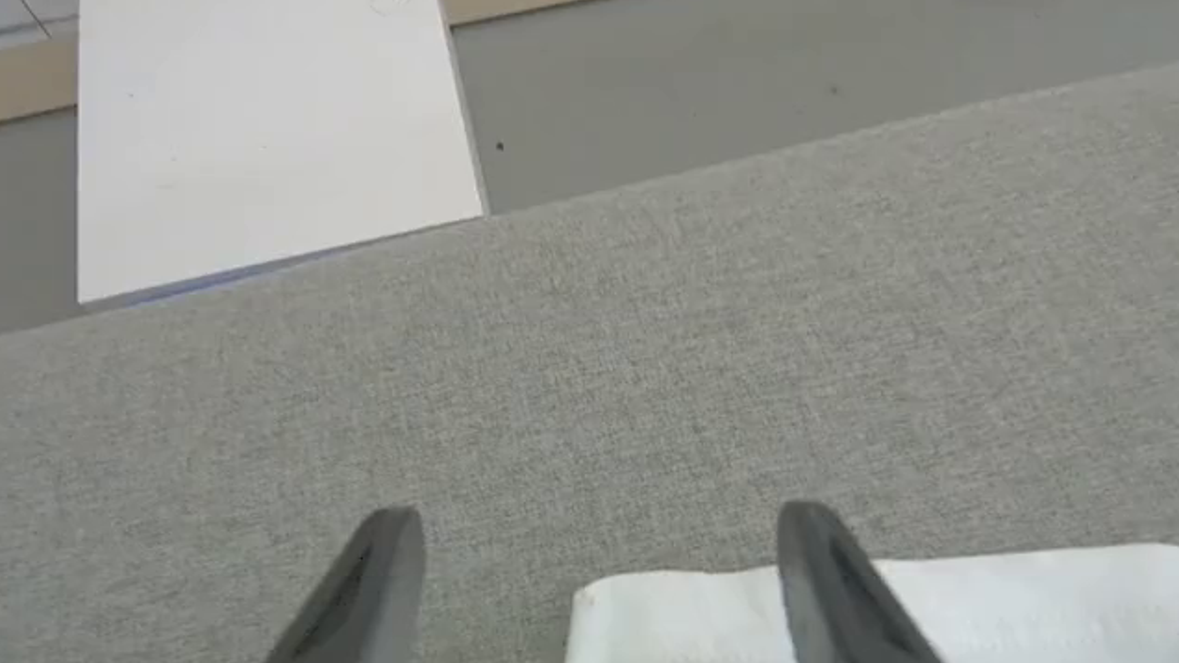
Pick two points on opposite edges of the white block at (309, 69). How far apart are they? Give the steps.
Real size ≈ 22.1 cm
Opposite edges: (81, 119), (448, 39)
Apparent size = √((448 − 81)² + (119 − 39)²) = 376 px
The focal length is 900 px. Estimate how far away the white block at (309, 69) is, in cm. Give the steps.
Distance from the camera = focal length × real size ÷ apparent size = 900 × 22.1 ÷ 376 = 52.9 cm
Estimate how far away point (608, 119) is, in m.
0.674
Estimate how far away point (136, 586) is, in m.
0.186
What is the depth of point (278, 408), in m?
0.203
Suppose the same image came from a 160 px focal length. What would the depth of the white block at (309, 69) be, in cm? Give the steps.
Distance from the camera = focal length × real size ÷ apparent size = 160 × 22.1 ÷ 376 = 9.4 cm
